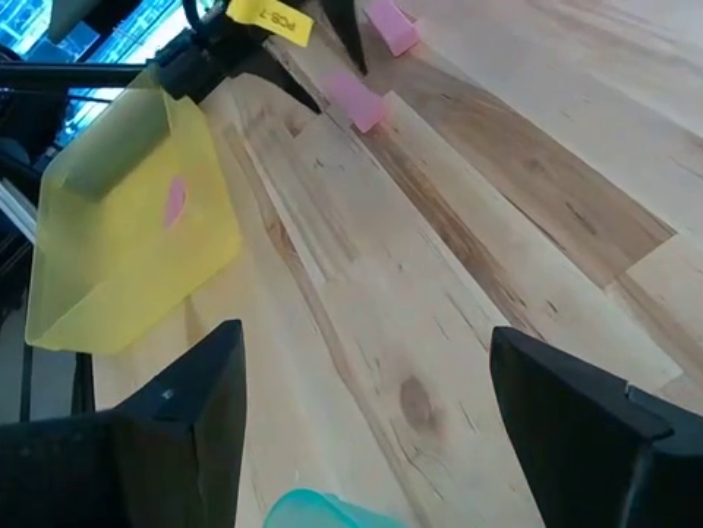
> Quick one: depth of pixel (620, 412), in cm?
6.5 centimeters
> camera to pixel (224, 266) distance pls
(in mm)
394 millimeters
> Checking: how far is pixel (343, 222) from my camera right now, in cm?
34.3 centimeters
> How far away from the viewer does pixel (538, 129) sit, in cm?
28.8 centimeters
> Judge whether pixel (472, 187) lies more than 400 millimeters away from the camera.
No
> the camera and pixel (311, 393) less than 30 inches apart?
Yes
